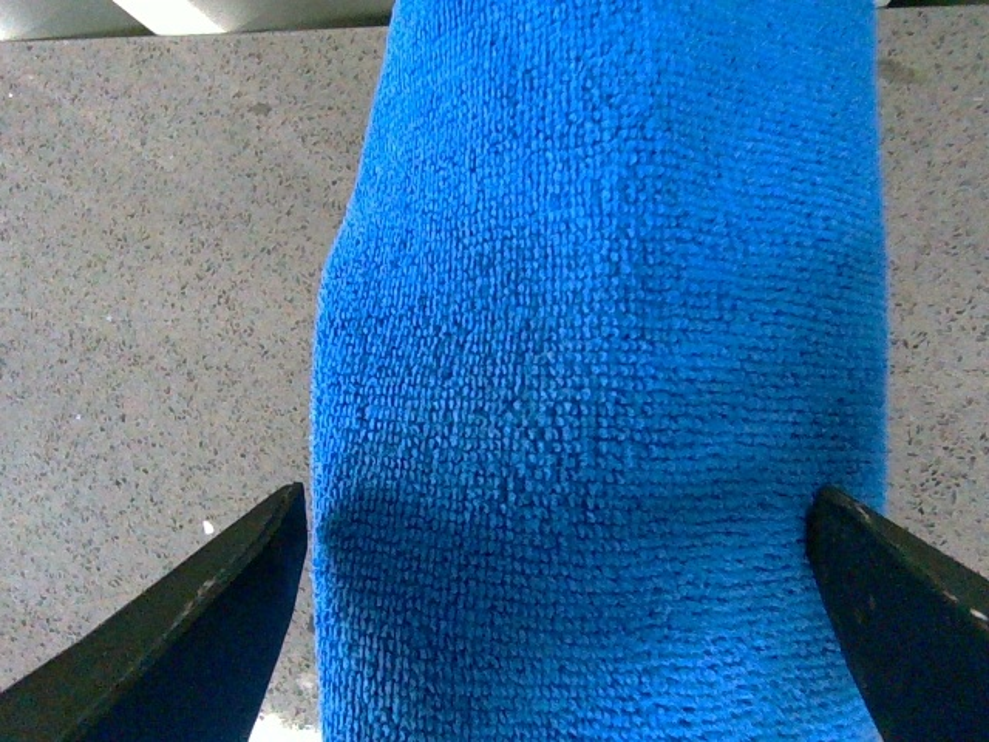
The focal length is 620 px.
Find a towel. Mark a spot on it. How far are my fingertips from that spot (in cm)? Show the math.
Where the fingertips would meet: pixel (547, 510), depth ≈ 10.2 cm
Towel: pixel (603, 356), depth ≈ 8.9 cm
Forward = object depth − fingertip depth = 8.9 − 10.2 = -1.3 cm
Right of the fingertips ≈ 0.7 cm
Down from the fingertips ≈ -2.5 cm
Distance = √(forward² + right² + down²) = √((-1.3)² + 0.7² + (-2.5)²) = 2.9 cm
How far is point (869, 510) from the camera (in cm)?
8.9
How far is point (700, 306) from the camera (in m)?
0.09
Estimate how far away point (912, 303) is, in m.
0.23
